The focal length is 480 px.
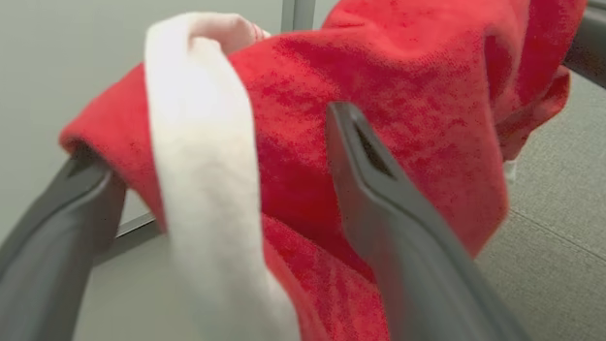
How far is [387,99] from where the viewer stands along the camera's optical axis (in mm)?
111

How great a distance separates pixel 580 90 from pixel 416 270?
0.626 meters

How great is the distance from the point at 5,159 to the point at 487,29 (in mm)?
595

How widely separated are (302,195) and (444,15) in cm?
5.4

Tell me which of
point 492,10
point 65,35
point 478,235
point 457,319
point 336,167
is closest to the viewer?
point 457,319

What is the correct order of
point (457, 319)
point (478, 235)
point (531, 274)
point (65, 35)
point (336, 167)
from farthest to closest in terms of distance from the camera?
point (65, 35), point (531, 274), point (478, 235), point (336, 167), point (457, 319)

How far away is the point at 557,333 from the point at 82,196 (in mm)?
464

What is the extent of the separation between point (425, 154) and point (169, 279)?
27.73 inches

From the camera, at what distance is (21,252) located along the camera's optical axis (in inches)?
2.56

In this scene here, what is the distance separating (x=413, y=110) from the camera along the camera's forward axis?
4.47 inches

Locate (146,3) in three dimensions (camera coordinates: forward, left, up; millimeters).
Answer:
(578, 203, 220)

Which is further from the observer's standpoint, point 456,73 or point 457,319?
point 456,73

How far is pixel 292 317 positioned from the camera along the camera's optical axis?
101 millimetres

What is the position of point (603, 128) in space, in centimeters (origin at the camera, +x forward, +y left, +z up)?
(54.1, -31.0, 4.7)

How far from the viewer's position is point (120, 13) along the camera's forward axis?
1.829 ft

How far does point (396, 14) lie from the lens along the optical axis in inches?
4.61

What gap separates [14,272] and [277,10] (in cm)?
75.0

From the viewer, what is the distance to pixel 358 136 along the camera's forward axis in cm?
9.6

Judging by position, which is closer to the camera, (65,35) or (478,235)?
(478,235)

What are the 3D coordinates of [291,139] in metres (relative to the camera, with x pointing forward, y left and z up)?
(0.107, 0.002, 0.007)

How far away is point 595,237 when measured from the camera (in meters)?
0.443

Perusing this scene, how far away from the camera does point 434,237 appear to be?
0.079 m

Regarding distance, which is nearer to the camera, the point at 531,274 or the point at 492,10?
the point at 492,10
